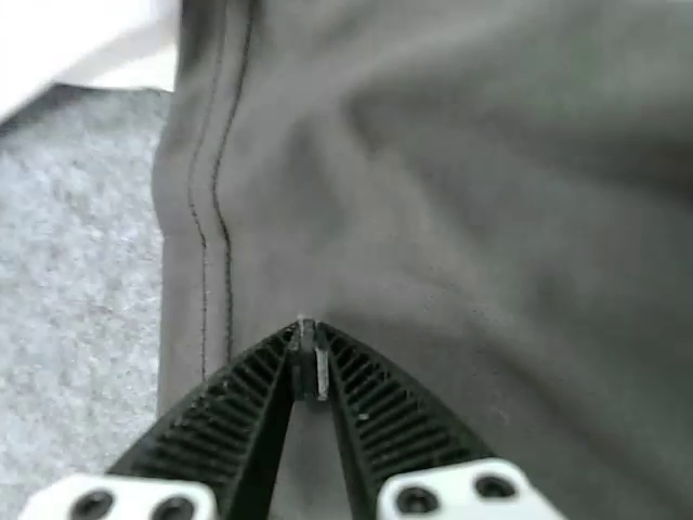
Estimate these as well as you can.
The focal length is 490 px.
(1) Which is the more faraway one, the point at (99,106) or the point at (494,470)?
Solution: The point at (99,106)
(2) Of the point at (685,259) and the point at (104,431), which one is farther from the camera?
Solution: The point at (104,431)
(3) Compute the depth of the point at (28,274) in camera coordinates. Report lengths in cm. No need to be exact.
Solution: About 14 cm
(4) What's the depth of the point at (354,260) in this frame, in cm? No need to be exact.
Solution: About 12 cm
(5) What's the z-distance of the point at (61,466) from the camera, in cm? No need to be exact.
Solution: About 14 cm
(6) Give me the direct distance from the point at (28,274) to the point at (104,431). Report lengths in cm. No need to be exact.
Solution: About 5 cm
